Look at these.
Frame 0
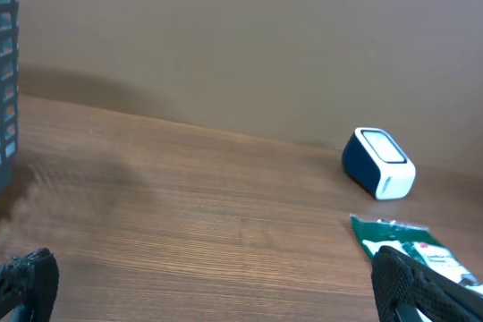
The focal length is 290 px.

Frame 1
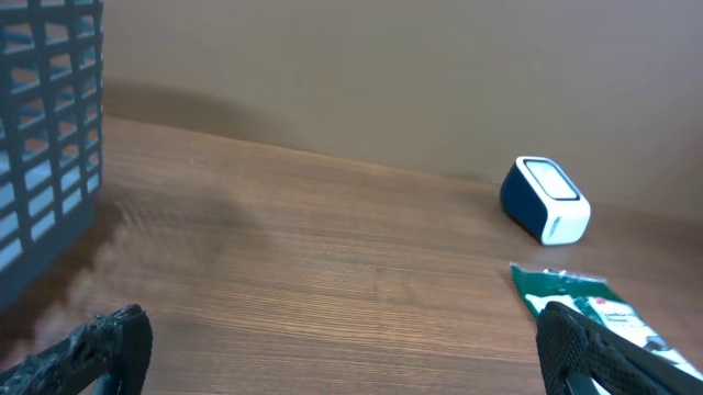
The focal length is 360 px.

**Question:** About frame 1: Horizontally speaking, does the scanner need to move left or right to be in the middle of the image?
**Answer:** left

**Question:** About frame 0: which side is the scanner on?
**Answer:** right

